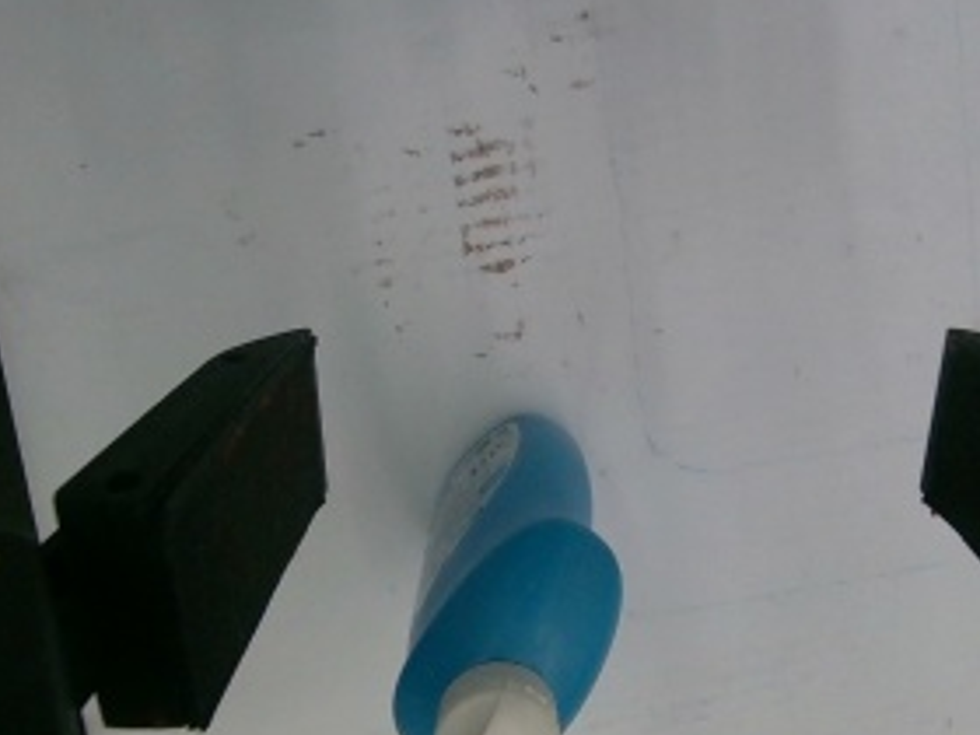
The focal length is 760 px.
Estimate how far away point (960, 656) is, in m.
0.416
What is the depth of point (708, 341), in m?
0.384
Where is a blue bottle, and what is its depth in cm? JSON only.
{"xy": [519, 589], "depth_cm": 22.0}
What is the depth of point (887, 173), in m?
0.381
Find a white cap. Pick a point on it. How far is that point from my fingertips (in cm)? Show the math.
Where the fingertips would meet: at (611, 368), depth ~ 11.2 cm
White cap: at (498, 712), depth ~ 19.3 cm
Forward = object depth - fingertip depth = 19.3 - 11.2 = 8.1 cm
Right of the fingertips ~ -2.2 cm
Down from the fingertips ~ 9.2 cm
Total distance = sqrt(forward**2 + right**2 + down**2) = sqrt(8.1**2 + (-2.2)**2 + 9.2**2) = 12.5 cm
